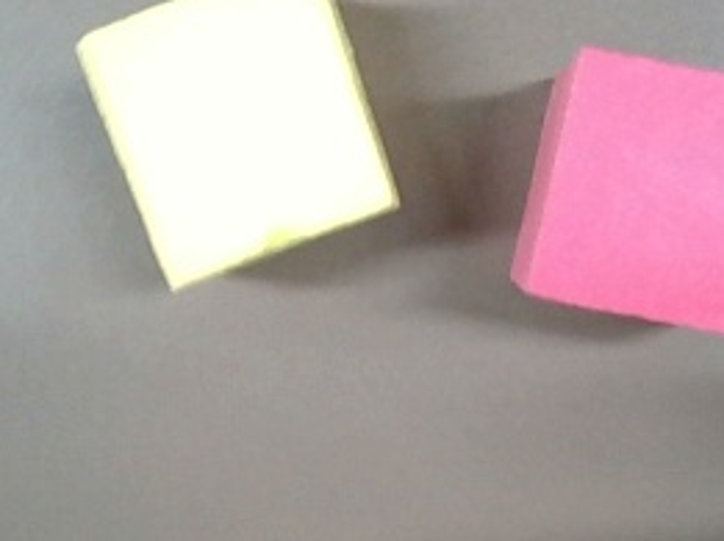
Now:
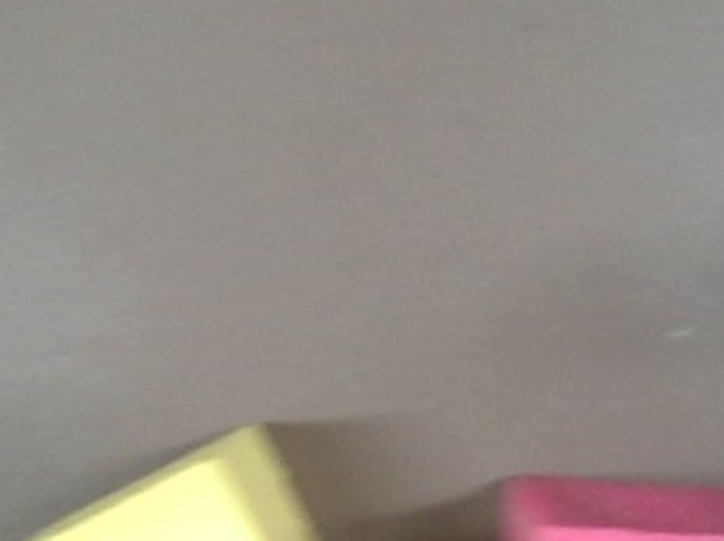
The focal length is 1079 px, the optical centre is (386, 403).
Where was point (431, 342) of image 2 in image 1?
out of view
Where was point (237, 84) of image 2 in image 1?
out of view
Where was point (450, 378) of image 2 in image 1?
out of view
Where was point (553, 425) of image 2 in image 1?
[599, 32]
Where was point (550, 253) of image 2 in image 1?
out of view
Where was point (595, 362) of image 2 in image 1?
out of view
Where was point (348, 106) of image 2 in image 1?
out of view
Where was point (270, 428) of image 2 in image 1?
[346, 4]
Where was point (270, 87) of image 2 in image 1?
out of view
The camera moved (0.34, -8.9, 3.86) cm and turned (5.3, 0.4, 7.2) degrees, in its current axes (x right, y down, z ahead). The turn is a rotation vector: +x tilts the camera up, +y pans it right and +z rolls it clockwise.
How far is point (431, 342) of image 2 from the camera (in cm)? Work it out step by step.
Same point in image 1: out of view, so can't triangulate
Depth ≈ 27.3 cm
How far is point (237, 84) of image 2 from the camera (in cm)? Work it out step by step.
Same point in image 1: out of view, so can't triangulate
Depth ≈ 26.8 cm
